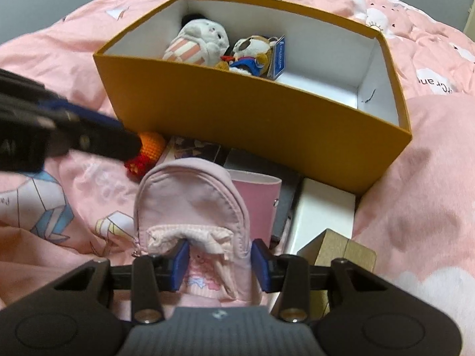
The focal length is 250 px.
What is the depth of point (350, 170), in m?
0.20
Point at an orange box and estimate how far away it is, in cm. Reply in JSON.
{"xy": [333, 119], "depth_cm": 16.4}
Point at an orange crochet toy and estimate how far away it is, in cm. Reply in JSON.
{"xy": [154, 143], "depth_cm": 24.0}
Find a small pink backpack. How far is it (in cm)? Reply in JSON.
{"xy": [216, 236], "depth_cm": 12.6}
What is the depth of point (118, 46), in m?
0.21
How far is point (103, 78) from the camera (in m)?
0.20
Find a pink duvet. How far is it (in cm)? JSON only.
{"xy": [412, 220], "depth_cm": 14.7}
